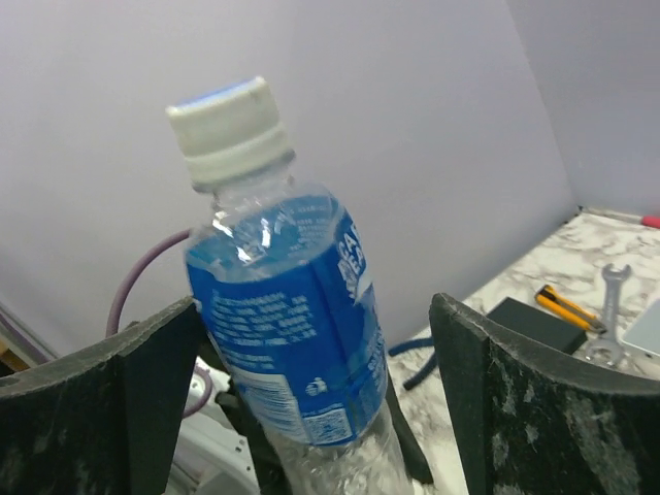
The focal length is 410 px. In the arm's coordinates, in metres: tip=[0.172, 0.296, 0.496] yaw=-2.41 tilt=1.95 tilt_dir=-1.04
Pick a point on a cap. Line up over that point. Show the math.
Cap: at (230, 131)
Going straight down, the gripper lands at: (317, 303)
Gap right in the image ≈ 0.006 m (as if seen from straight overhead; perspective puts the point's pixel left of the landing spot)
Gap up in the image ≈ 0.000 m
Image right, in the arm's axes = (cos(yaw), sin(yaw)) = (cos(-2.41), sin(-2.41)) = (-0.744, -0.668)
Image up, in the arm's axes = (-sin(yaw), cos(yaw)) = (0.668, -0.744)
Move = gap right × image right + gap up × image up = 0.006 × (-0.744, -0.668) + 0.000 × (0.668, -0.744) = (-0.004, -0.004) m
Goal = tip + move = (0.172, 0.296) + (-0.004, -0.004) = (0.168, 0.292) m
Distance to move = √((-0.004)² + (-0.004)²) = 0.006 m
Already lined up (within 0.02 m)? 0.006 < 0.02, so yes
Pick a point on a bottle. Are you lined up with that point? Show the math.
Bottle: at (281, 283)
Going straight down, the gripper lands at: (317, 303)
Gap right in the image ≈ 0.002 m
Gap up in the image ≈ -0.022 m (as if seen from straight overhead; perspective puts the point's pixel above the landing spot)
Image right, in the arm's axes = (cos(yaw), sin(yaw)) = (cos(-2.41), sin(-2.41)) = (-0.744, -0.668)
Image up, in the arm's axes = (-sin(yaw), cos(yaw)) = (0.668, -0.744)
Move = gap right × image right + gap up × image up = 0.002 × (-0.744, -0.668) + (-0.022) × (0.668, -0.744) = (-0.016, 0.015) m
Goal = tip + move = (0.172, 0.296) + (-0.016, 0.015) = (0.156, 0.311) m
Distance to move = √((-0.016)² + 0.015²) = 0.022 m
Lined up (within 0.02 m)? 0.022 ≥ 0.02, so no
